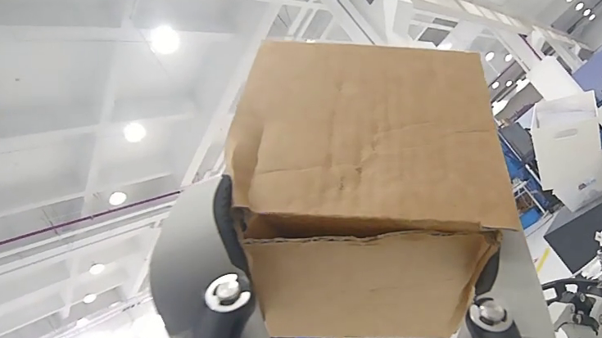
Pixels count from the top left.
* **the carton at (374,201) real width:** 7.4 cm.
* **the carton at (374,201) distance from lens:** 10.2 cm.
